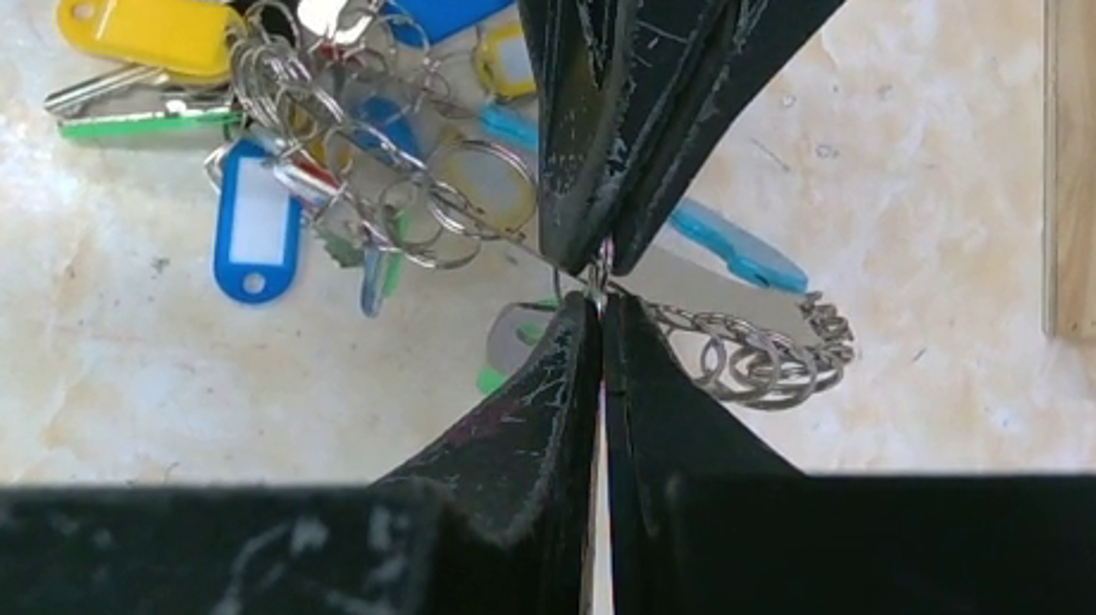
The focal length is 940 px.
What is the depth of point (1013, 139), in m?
0.401
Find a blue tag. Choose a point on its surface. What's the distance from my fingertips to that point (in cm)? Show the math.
Where the fingertips would meet: pixel (610, 313), depth ≈ 14.9 cm
Blue tag: pixel (260, 215), depth ≈ 26.7 cm
Forward = object depth − fingertip depth = 26.7 − 14.9 = 11.8 cm
Right of the fingertips ≈ -10.3 cm
Down from the fingertips ≈ -1.2 cm
Total distance = √(forward² + right² + down²) = √(11.8² + (-10.3)² + (-1.2)²) = 15.7 cm
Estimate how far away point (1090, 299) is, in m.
0.384
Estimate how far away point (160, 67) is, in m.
0.251
